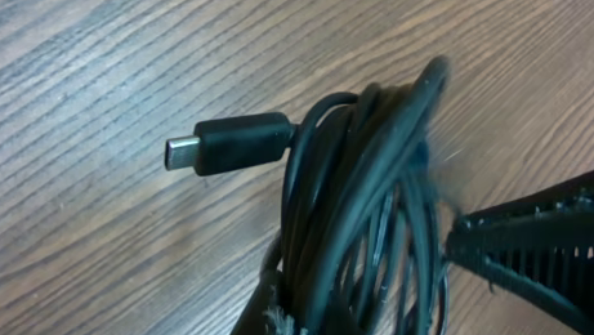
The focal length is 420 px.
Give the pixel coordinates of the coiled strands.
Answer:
[364,165]

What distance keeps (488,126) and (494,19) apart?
0.100 metres

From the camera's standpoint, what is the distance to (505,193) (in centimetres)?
36.4

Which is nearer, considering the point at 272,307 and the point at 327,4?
the point at 272,307

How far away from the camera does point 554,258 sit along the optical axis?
0.555ft

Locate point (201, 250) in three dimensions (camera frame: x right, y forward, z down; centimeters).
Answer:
(-5.8, 26.1, 5.1)

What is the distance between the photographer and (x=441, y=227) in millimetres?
335

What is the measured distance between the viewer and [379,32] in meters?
0.320

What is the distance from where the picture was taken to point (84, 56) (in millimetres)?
240

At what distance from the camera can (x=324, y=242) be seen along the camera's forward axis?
8.6cm

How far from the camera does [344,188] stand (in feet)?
0.292

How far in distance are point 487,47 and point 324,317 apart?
358 mm

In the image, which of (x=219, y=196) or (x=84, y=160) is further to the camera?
(x=219, y=196)

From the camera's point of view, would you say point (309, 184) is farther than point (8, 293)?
No

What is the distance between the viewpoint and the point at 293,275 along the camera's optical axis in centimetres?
8.7

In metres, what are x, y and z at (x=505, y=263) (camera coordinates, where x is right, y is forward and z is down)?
(0.088, 0.175, 0.040)

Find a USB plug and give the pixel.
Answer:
(220, 146)

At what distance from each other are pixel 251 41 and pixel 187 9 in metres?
0.046

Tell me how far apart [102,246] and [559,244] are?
0.226 meters
